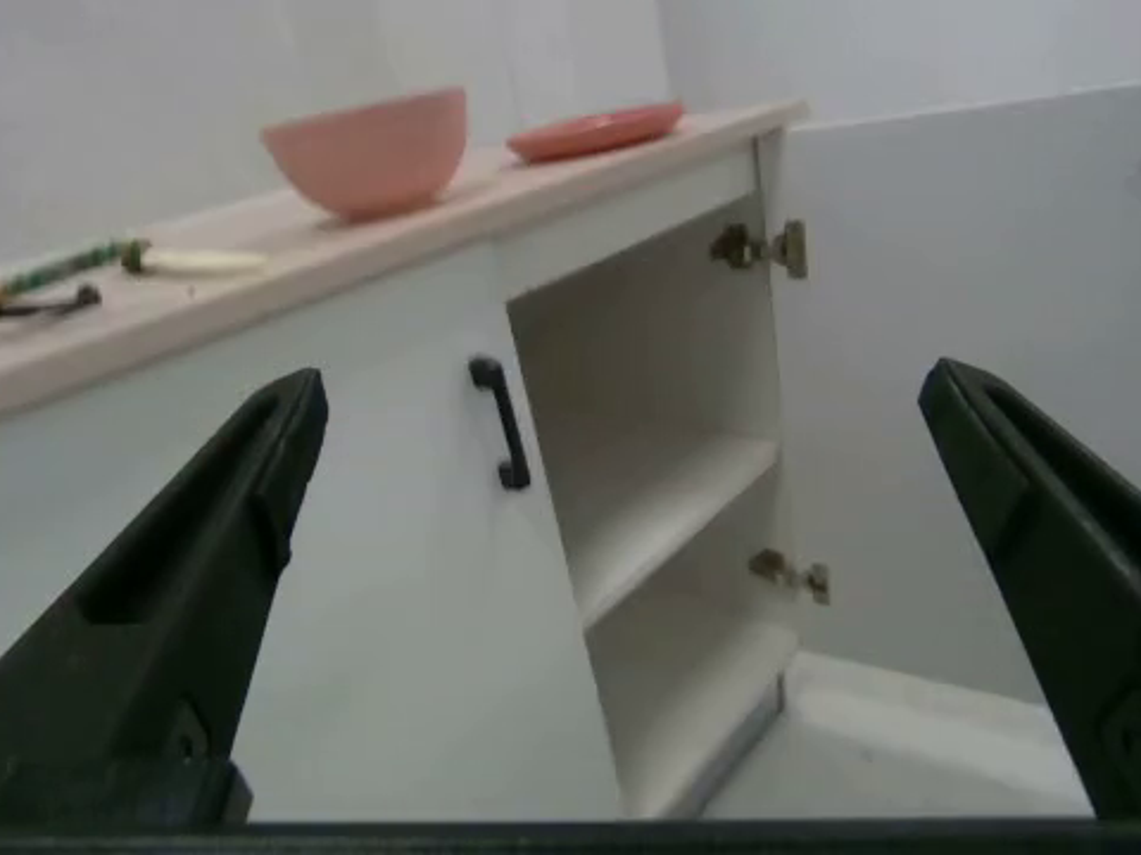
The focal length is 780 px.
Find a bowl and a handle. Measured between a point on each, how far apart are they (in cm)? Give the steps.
Bowl: pixel (369, 157), depth ≈ 51.8 cm
Handle: pixel (490, 381), depth ≈ 54.5 cm
Offset in the image plane ≈ 16.7 cm
Depth offset = 54.5 - 51.8 = 2.7 cm
Straight-line distance = √(offset in the image plane² + depth offset²) = √(16.7² + 2.7²) = 16.9 cm
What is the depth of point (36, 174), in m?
0.836
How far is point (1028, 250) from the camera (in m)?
0.695
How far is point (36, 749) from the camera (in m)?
0.067
